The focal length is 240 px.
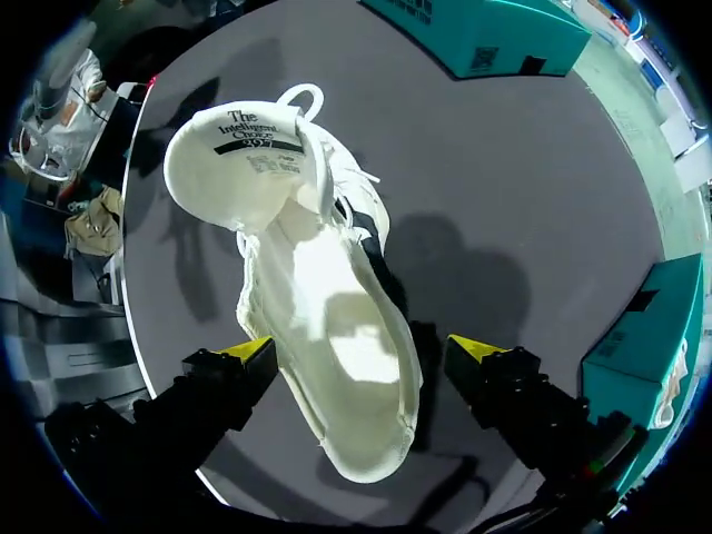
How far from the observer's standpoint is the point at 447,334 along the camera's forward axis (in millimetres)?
199

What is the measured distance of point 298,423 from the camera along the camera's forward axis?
0.659 feet

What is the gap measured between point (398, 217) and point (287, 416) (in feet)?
0.79

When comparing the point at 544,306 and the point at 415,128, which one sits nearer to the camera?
the point at 544,306

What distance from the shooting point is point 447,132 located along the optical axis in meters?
0.22

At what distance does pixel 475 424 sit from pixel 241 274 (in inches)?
11.77

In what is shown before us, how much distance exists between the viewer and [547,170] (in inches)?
8.08

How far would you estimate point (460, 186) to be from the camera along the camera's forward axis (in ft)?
0.71

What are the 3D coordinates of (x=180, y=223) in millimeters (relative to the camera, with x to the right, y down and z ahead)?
(-246, -45, 250)

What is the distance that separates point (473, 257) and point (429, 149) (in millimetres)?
120

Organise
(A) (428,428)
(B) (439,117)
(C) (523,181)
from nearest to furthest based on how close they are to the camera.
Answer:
(A) (428,428) < (C) (523,181) < (B) (439,117)

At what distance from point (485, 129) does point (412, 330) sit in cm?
23.9

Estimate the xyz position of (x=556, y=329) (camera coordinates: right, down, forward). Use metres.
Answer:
(0.214, 0.081, 0.183)

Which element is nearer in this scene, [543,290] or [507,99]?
[543,290]

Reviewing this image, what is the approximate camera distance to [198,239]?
0.794 ft

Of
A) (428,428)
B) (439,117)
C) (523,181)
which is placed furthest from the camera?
(439,117)

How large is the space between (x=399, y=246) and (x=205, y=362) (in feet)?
0.59

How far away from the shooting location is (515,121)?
0.22 metres

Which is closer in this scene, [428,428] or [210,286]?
[428,428]

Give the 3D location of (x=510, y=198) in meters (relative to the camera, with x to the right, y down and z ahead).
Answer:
(0.156, -0.060, 0.208)

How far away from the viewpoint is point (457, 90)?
0.23 meters

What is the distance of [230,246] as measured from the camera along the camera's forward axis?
23.4cm

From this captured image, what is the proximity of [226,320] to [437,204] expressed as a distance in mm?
254
